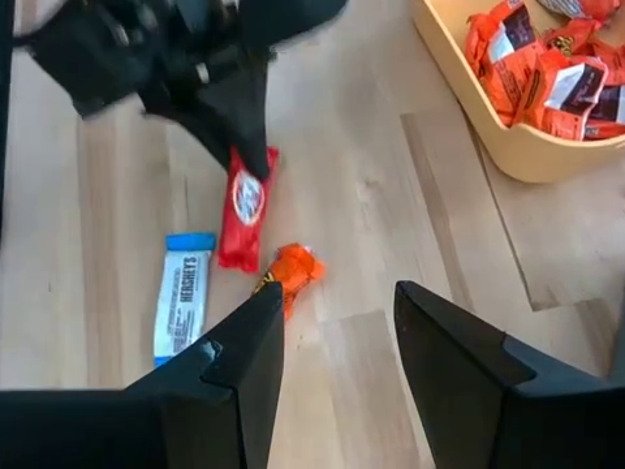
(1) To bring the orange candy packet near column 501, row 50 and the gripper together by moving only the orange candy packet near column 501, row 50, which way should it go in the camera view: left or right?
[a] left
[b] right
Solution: [a]
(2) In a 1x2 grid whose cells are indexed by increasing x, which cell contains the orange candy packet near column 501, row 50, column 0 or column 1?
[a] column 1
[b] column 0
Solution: [a]
